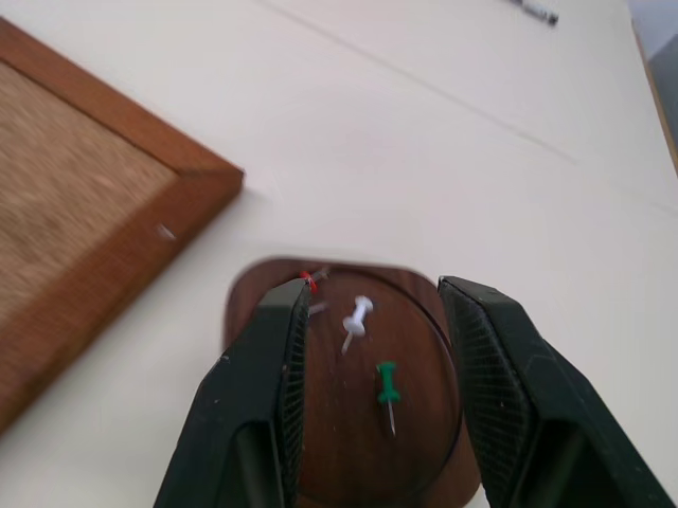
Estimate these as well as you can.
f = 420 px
In this image, which is closer: pixel (113,261) or pixel (545,375)? pixel (545,375)
Find the depth of the tray located at (350,446). 13.5 cm
how far is it pixel (545,375) to the tray located at (350,446) 9.0 cm
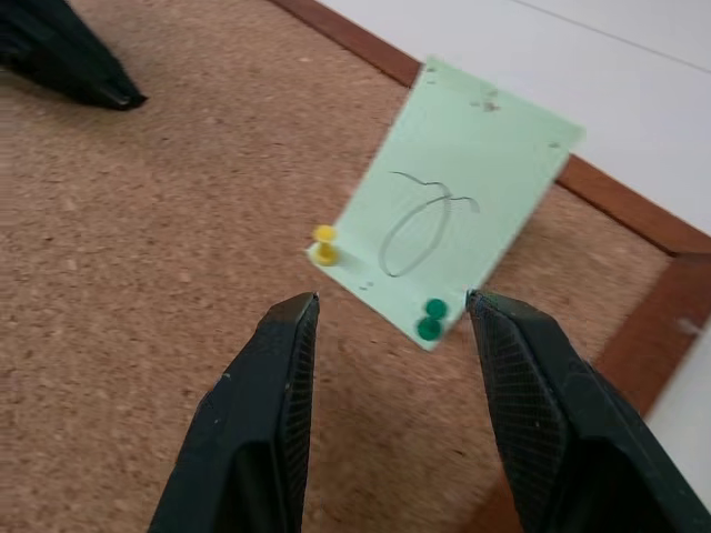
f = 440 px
In this image, which is closer: pixel (343,197) or pixel (404,360)? pixel (404,360)
Find the depth of pixel (498,108). 12.6 cm
how far is it the green pushpin located at (431,321) to the yellow pushpin located at (326,245) 3.9 cm
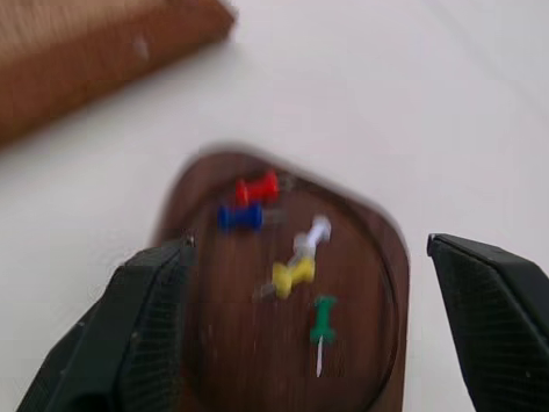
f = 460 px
In this image, which is closer: pixel (130,368) or pixel (102,6)? pixel (130,368)
Find the depth of the pushpins located at (296,268). 15.1 cm
how far is it pixel (129,323) to the pushpins located at (296,268) 9.0 cm
